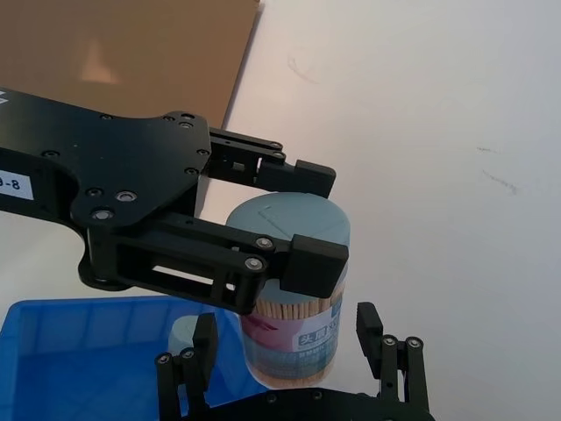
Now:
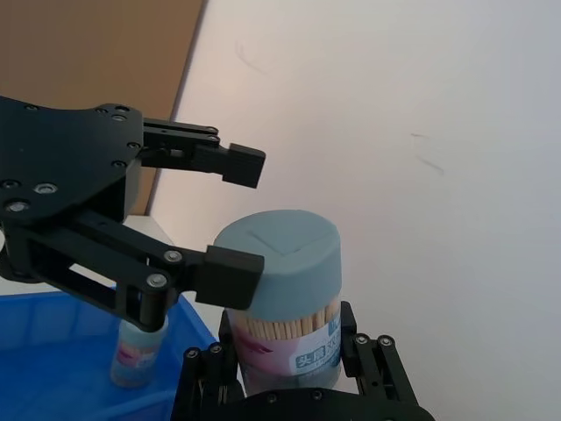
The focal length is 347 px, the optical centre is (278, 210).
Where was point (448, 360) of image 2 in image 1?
[520, 404]
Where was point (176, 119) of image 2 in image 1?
[228, 128]
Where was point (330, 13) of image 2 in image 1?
[389, 20]
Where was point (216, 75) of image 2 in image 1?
[268, 85]
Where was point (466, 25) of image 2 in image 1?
[551, 28]
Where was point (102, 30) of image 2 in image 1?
[161, 43]
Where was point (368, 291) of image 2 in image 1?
[425, 316]
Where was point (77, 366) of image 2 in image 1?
[128, 371]
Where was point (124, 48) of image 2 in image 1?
[180, 60]
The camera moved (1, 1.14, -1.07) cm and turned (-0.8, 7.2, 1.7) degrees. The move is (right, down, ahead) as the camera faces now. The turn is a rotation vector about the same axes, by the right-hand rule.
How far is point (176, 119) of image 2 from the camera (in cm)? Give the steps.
Match in image 1: (228, 128)
Lens distortion: small
Without the rotation = (228, 128) rotated by (0.8, -7.2, -1.7) degrees = (180, 123)
Shift in x = 180 - 176 = 4 px, too small to triangulate
Depth by eye ~ 75.1 cm
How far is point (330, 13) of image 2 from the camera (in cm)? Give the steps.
Match in image 1: (389, 20)
Lens distortion: small
Without the rotation = (389, 20) rotated by (0.8, -7.2, -1.7) degrees = (338, 17)
Shift in x = 338 - 330 = 8 px, too small to triangulate
Depth by eye ~ 46.9 cm
